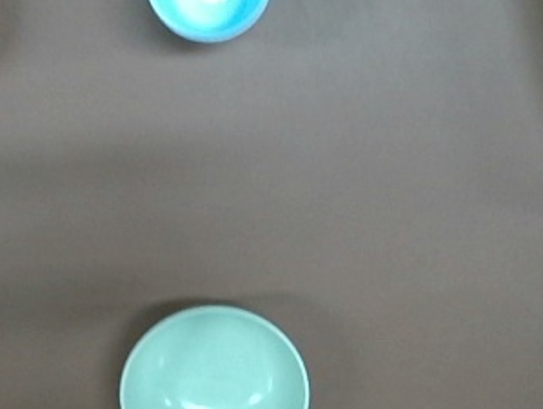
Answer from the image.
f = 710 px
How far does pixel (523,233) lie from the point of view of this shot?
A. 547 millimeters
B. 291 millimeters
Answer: A
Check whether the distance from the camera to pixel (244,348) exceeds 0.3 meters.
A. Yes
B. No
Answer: A
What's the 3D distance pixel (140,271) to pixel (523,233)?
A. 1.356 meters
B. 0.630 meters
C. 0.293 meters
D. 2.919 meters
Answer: C
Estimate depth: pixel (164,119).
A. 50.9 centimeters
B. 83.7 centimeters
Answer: A
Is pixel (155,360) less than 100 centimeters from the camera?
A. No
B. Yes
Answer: B
